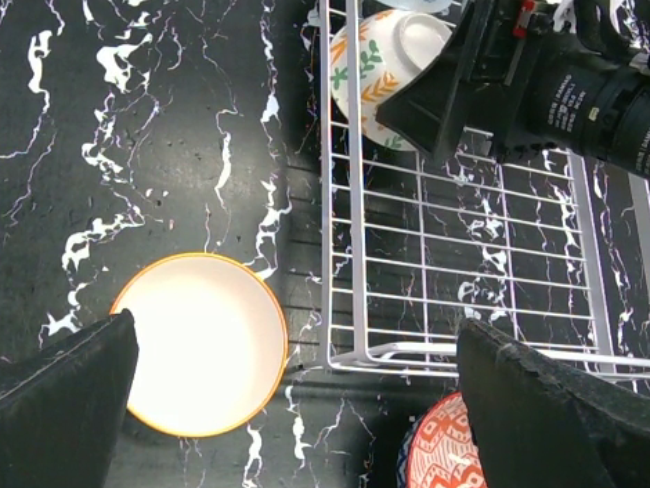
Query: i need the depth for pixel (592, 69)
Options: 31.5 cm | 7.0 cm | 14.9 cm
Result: 31.5 cm
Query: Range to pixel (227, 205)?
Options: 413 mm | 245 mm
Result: 413 mm
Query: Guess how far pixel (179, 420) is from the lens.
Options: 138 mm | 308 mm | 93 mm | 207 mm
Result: 308 mm
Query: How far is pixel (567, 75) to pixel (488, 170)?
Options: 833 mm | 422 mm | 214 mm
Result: 214 mm
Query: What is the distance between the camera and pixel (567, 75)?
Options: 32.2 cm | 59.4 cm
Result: 32.2 cm
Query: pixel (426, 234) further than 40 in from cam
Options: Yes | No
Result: No
